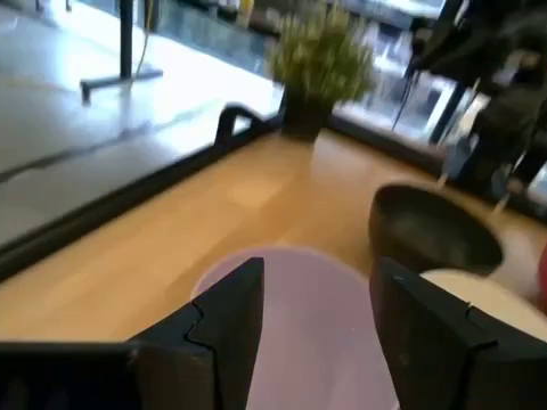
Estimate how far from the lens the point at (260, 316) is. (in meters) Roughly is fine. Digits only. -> 0.10
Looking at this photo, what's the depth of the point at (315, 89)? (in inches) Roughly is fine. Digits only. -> 22
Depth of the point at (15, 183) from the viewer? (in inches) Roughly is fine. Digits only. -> 67
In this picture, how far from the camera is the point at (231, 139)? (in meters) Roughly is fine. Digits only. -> 0.58
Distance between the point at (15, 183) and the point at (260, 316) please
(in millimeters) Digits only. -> 1995
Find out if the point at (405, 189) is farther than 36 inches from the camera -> no
